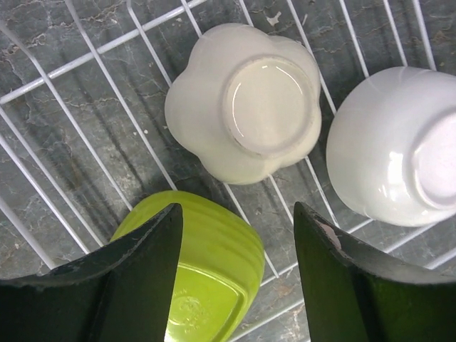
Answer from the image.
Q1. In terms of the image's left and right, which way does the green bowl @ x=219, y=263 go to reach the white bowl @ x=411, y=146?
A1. right

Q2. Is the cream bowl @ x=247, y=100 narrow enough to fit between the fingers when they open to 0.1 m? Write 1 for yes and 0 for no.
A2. 1

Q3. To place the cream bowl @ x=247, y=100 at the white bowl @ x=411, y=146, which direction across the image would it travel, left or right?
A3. right

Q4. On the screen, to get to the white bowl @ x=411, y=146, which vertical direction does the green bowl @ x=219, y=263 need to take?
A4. up

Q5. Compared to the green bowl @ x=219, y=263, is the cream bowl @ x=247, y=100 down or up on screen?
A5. up

